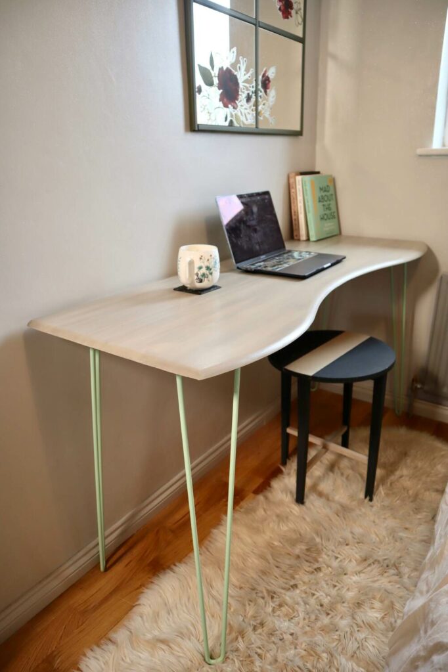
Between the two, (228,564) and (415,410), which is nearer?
(228,564)

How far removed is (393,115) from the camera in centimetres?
181

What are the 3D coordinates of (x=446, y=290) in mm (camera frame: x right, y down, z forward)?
(869, -177, 1833)

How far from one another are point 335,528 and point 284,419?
0.39 meters

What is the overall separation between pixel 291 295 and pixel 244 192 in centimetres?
64

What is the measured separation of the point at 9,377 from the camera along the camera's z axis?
106 centimetres

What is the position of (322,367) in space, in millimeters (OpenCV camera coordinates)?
(290, 93, 1386)

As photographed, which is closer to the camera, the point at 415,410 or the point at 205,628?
the point at 205,628

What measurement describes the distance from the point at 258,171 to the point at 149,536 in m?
1.30

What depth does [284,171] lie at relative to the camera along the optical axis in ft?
6.13

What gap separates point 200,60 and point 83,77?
420mm

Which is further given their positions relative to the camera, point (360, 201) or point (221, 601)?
point (360, 201)

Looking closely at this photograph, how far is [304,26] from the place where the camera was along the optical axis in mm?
1768

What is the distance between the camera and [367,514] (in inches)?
58.7

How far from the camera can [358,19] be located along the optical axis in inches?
70.3

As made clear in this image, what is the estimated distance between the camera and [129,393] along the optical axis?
4.50ft

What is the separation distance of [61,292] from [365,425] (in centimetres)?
141

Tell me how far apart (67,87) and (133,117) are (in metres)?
0.20

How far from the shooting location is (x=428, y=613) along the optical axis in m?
0.79

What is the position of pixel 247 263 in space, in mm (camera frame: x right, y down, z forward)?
(76, -227, 1475)

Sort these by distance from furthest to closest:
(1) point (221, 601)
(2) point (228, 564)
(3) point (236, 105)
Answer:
1. (3) point (236, 105)
2. (1) point (221, 601)
3. (2) point (228, 564)

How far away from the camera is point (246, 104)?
157 cm

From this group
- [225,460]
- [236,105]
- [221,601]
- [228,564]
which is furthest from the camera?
[225,460]
